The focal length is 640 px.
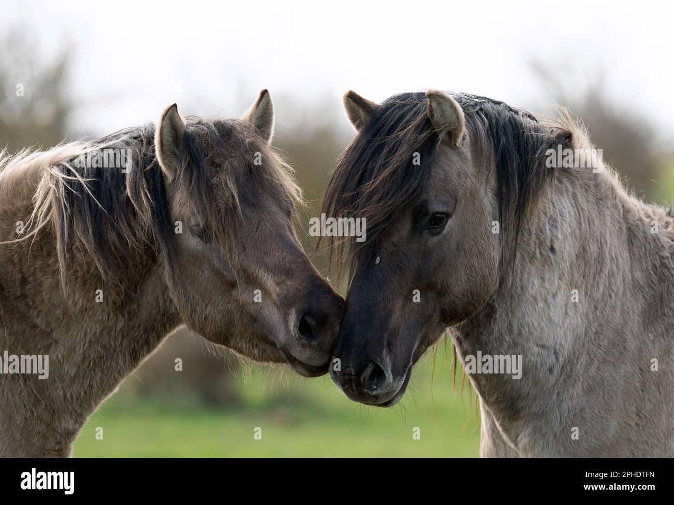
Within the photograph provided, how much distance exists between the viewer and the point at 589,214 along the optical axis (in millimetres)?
4650

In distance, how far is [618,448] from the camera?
14.1 ft

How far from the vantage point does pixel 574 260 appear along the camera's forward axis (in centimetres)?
453

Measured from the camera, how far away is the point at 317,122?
987 inches

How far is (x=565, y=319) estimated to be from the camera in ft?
14.5

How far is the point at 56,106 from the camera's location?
2026 cm

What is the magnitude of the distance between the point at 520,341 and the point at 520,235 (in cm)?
73

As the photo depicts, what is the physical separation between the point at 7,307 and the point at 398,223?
8.93 ft

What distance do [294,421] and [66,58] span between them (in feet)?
48.4

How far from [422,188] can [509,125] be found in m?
0.88

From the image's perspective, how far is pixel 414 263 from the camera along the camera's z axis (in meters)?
4.25

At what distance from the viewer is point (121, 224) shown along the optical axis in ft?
14.6

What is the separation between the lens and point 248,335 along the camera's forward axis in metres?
4.54

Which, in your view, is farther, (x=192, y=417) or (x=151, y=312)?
(x=192, y=417)

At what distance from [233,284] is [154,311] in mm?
636

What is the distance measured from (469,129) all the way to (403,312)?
1.40 m

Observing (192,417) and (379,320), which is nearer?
(379,320)

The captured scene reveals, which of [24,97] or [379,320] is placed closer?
[379,320]

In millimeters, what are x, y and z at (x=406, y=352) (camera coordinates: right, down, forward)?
(456, 660, 4238)

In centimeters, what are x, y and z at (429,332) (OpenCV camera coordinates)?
(63, 54, 435)
